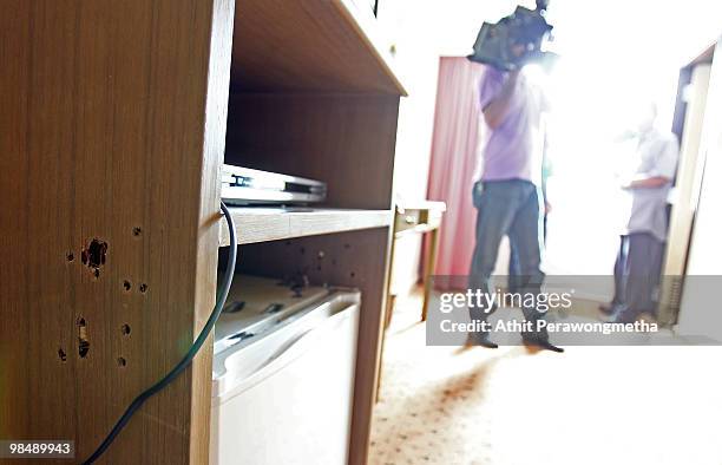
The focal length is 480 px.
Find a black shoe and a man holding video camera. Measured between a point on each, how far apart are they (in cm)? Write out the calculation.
Black shoe: pixel (540, 344), depth: about 284.5 cm
Man holding video camera: pixel (510, 189), depth: about 266.0 cm
Difference in the image plane: about 93.9 cm
Depth difference = 284.5 - 266.0 = 18.5 cm
Total distance = sqrt(difference in the image plane^2 + depth difference^2) = sqrt(93.9^2 + 18.5^2) = 95.7 cm
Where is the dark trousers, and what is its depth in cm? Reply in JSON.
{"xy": [511, 223], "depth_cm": 271.6}
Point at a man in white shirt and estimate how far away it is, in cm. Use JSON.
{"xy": [644, 221], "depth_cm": 339.1}
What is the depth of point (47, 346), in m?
0.83
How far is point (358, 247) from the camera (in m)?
1.38
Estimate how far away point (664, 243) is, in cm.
342.9
